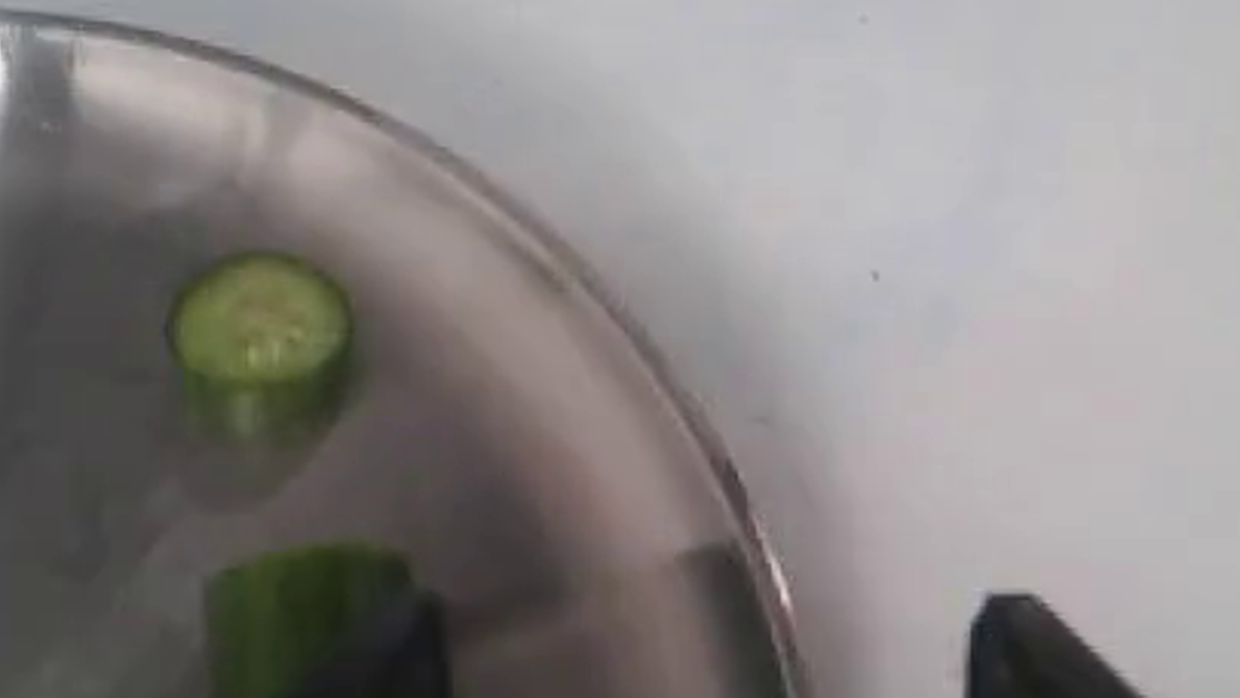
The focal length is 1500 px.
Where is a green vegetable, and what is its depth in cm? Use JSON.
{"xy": [258, 329], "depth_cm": 23.0}
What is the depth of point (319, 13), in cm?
28.0
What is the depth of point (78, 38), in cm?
26.2
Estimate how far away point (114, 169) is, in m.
0.25
